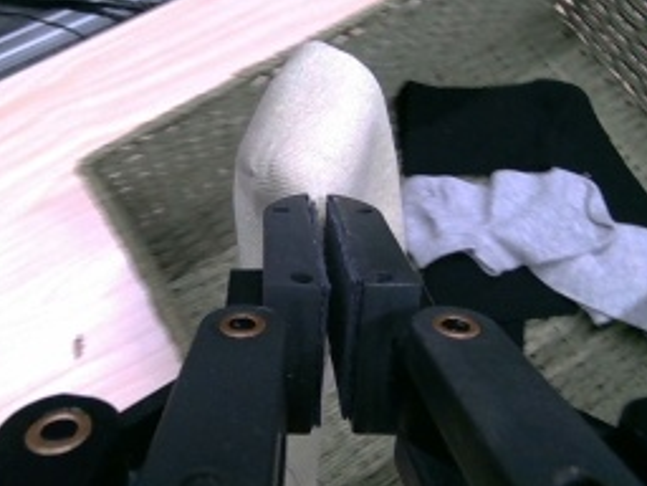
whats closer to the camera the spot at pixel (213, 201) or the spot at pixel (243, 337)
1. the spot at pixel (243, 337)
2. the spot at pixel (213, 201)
1
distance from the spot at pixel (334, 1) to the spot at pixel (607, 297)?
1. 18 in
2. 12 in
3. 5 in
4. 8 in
2
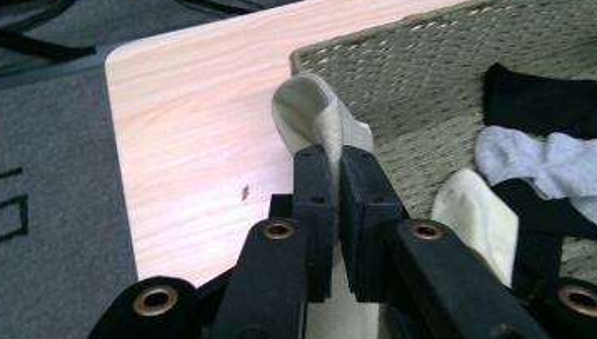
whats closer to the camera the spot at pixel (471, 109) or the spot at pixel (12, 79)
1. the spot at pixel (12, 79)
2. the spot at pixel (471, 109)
2
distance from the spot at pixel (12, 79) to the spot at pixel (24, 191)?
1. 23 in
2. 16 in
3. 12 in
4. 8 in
2
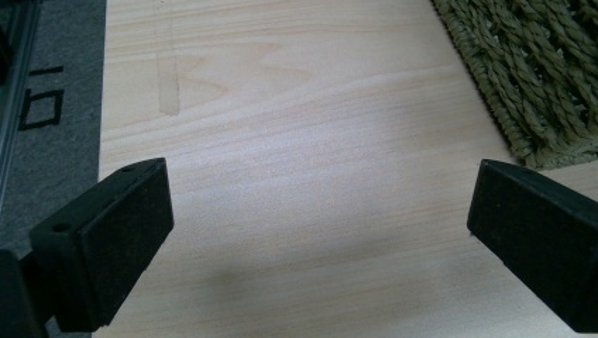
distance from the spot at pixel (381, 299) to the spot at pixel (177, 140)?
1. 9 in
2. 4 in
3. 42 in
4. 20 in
2
